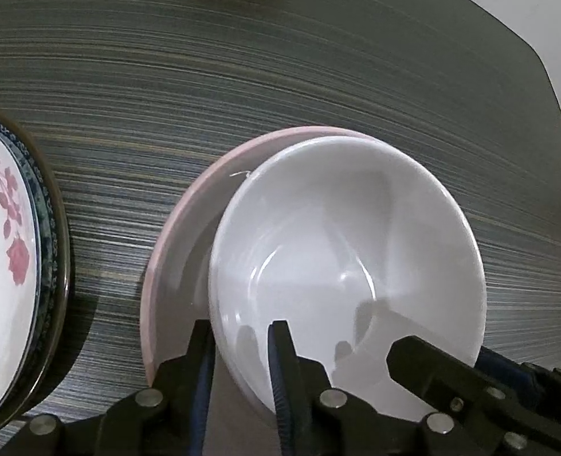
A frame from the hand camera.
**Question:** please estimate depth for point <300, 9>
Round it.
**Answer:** about 26 cm

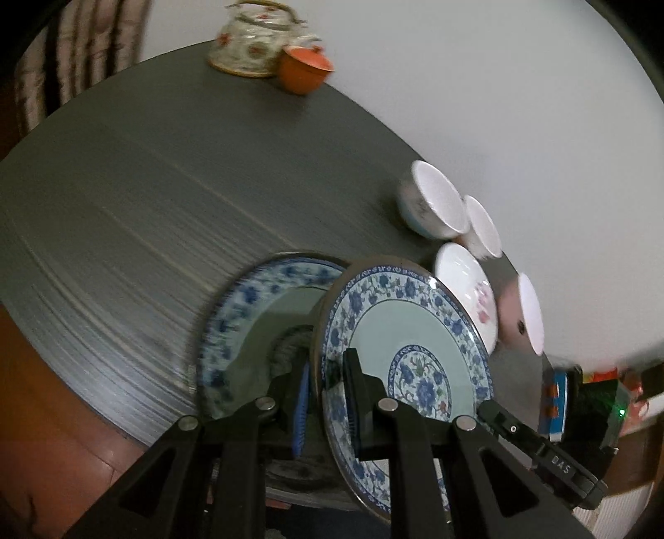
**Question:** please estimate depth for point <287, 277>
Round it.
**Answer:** about 22 cm

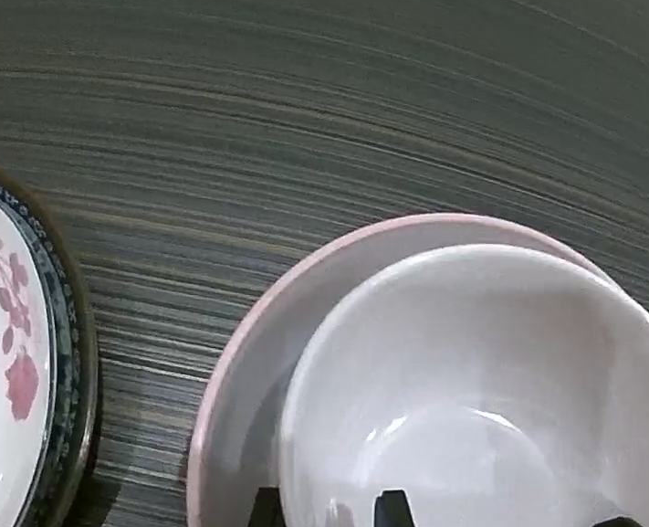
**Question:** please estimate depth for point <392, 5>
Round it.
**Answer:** about 30 cm

